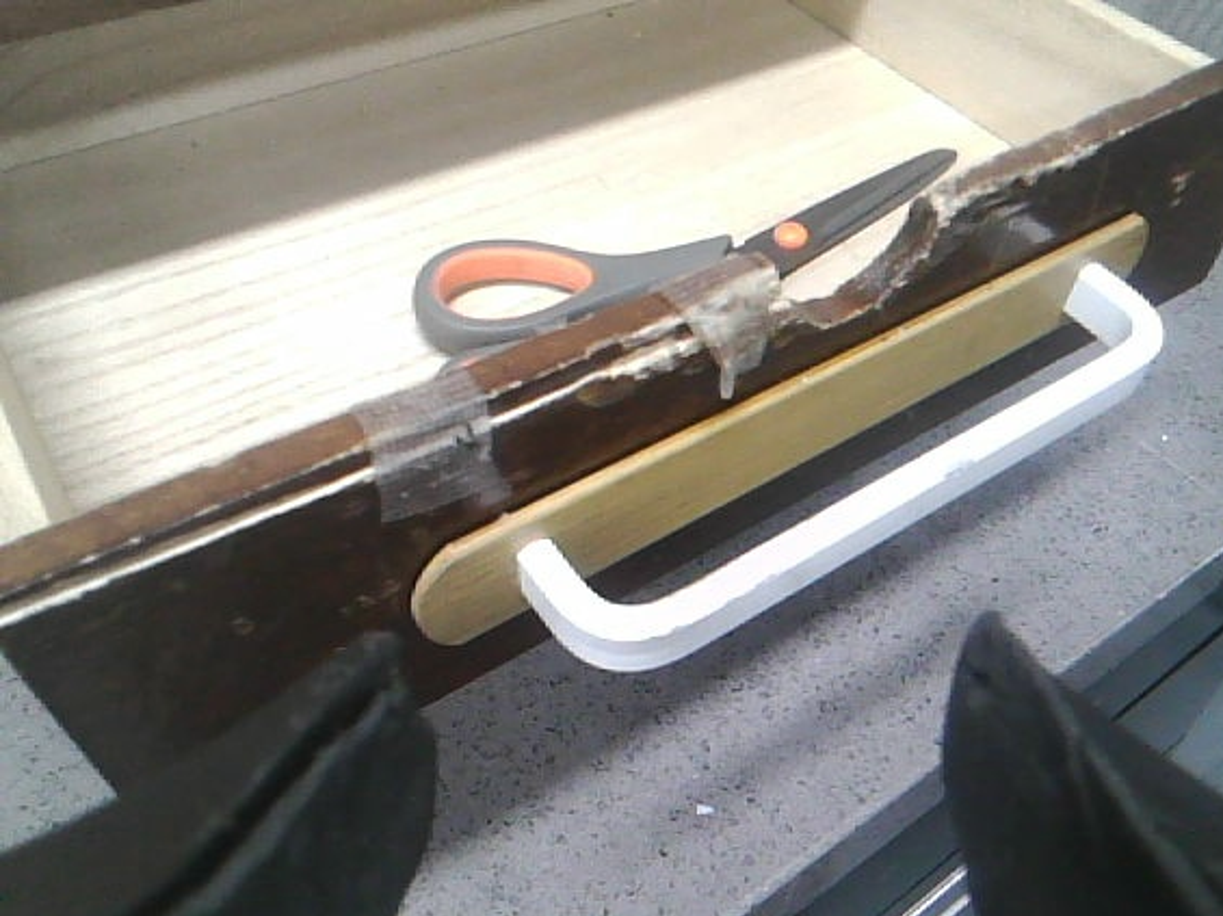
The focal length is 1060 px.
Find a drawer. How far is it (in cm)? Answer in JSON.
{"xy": [232, 178], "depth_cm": 33.3}
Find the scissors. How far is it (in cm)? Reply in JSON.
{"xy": [598, 280], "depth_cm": 28.3}
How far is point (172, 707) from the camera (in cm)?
17.0
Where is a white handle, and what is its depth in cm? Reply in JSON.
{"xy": [617, 637], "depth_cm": 18.5}
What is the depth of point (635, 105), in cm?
36.8
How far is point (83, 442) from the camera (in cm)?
25.6
